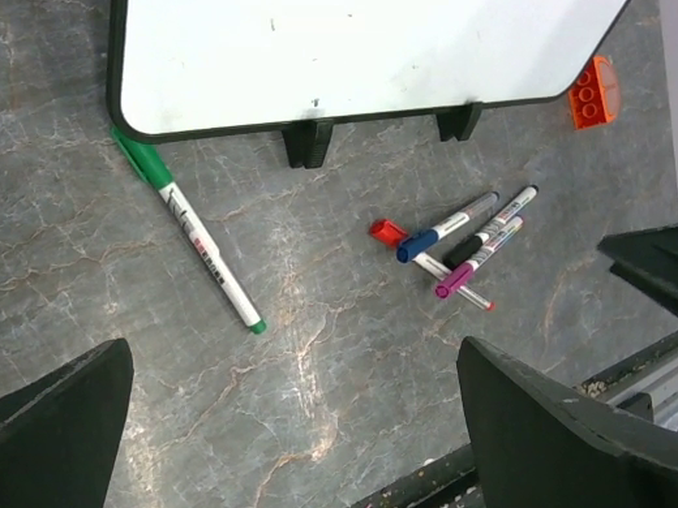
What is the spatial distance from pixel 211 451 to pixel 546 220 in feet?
1.26

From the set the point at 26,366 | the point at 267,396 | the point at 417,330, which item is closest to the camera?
the point at 26,366

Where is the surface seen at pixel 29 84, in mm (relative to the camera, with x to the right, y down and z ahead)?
(-148, -82, 263)

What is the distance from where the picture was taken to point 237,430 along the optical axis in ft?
1.06

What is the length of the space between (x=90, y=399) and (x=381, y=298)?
0.985 feet

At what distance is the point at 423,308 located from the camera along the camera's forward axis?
1.415 ft

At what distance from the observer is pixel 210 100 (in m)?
0.28

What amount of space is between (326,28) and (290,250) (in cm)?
13.1

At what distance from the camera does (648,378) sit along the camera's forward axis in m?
0.67

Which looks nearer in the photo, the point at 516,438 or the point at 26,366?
the point at 516,438

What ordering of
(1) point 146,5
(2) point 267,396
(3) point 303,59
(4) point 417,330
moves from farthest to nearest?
(4) point 417,330 > (2) point 267,396 > (3) point 303,59 > (1) point 146,5

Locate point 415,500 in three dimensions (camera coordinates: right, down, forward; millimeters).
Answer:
(57, 185, 418)

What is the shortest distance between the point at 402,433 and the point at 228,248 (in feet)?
0.63

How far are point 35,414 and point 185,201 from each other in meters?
0.22

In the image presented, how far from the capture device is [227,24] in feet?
0.86

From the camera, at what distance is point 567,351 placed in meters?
0.56

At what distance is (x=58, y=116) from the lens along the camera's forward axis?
0.27 m

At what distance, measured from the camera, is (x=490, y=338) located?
482 mm

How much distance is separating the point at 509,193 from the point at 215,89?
0.31m

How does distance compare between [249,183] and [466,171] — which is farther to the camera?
[466,171]

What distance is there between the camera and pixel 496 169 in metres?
0.50

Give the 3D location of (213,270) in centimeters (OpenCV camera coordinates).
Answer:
(-7.1, 0.9, 31.2)

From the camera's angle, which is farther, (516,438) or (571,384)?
(571,384)
